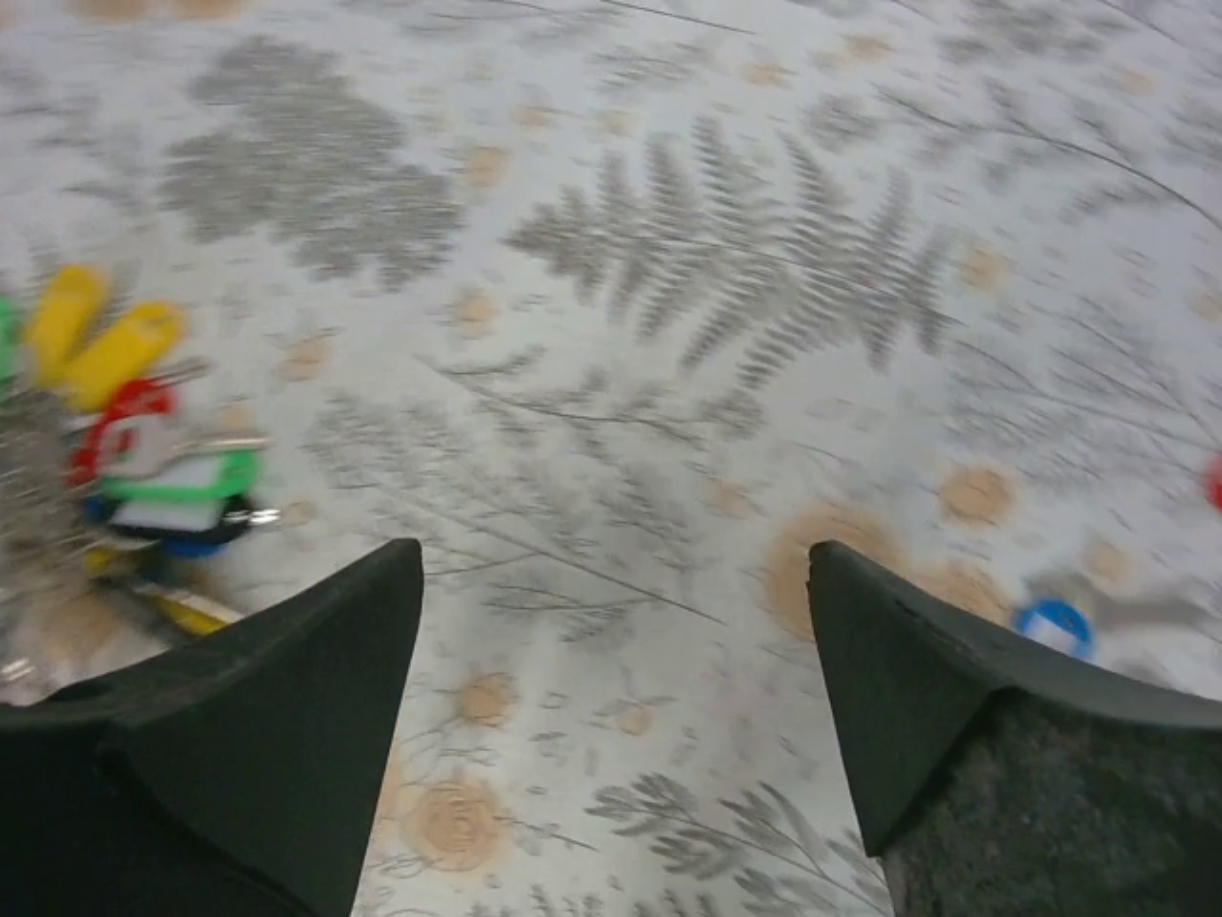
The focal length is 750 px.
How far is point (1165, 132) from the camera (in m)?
0.267
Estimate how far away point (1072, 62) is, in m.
0.274
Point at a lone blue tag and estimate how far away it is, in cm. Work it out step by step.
Pixel: (1053, 619)
Endpoints: (1021, 609), (1093, 638)
Size in pixels = sqrt((1093 - 1021)^2 + (638 - 609)^2) = 78 px
Real size ≈ 2.3 cm
Depth = focal length * real size / size in pixels = 750 * 2.3 / 78 = 22.1 cm
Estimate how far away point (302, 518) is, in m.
0.252
